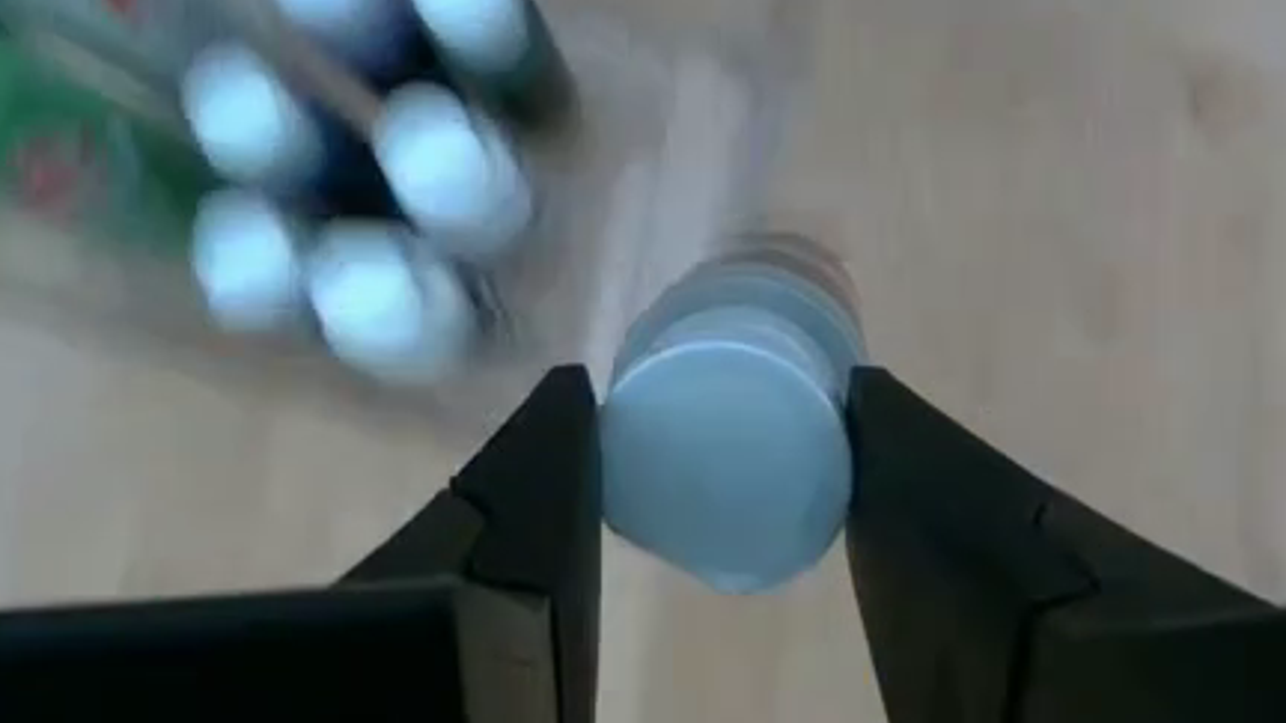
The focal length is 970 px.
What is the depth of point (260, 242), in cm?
23.8
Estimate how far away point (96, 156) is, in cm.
26.5
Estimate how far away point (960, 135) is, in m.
0.327
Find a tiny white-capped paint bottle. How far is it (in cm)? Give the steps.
Position in the image: (442, 150)
Edge pixels: (407, 217), (496, 128)
Size in pixels = sqrt((496 - 407)**2 + (217 - 128)**2) = 126 px
Real size ~ 3.2 cm
Distance = focal length * real size / size in pixels = 970 * 3.2 / 126 = 24.6 cm
